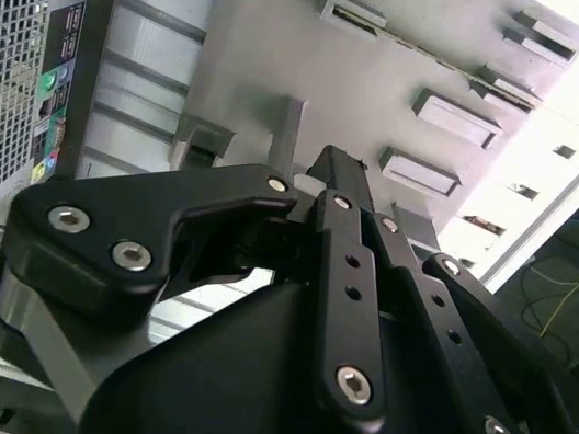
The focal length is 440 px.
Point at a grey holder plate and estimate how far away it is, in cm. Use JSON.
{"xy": [271, 49], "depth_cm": 27.7}
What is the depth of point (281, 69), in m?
0.283
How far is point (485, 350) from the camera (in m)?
0.104
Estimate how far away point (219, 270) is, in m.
0.109
